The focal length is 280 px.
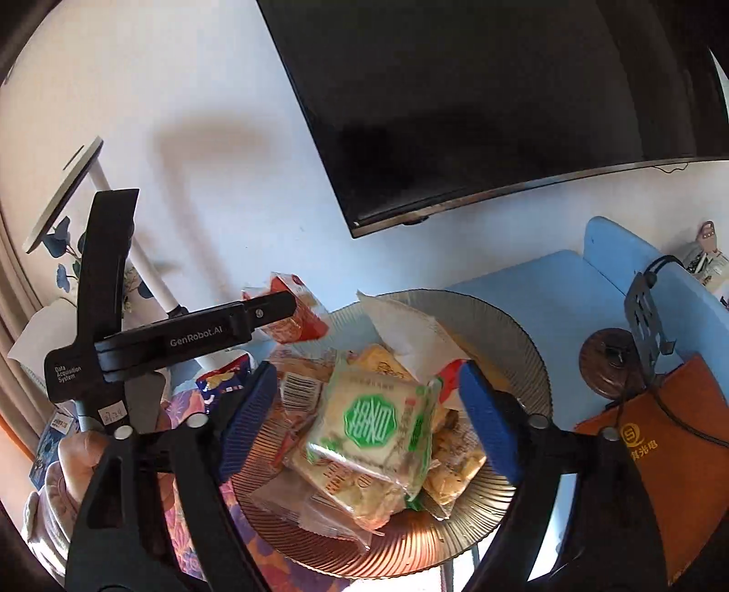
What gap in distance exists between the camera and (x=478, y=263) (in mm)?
391

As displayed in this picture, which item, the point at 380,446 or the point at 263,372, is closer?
the point at 263,372

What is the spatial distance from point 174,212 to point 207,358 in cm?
23.2

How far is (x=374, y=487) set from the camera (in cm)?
13.5

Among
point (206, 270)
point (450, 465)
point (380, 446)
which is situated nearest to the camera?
point (380, 446)

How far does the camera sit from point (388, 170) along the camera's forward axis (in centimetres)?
22.8

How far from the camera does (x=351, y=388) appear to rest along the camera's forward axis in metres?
0.16

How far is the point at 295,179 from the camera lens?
0.33m

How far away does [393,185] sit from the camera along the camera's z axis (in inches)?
9.23

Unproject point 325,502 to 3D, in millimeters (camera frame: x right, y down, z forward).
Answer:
(-27, 141, 151)

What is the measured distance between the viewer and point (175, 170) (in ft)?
0.99

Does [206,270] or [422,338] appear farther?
[206,270]

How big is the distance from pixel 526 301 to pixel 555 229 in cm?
13.9

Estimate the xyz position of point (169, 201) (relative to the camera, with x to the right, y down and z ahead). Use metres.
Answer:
(-0.293, -0.139, 0.326)

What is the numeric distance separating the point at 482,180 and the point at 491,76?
0.10m

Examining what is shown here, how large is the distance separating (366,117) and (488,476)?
29.8 centimetres

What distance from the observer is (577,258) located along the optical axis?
34.6 centimetres

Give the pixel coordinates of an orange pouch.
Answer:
(675,446)
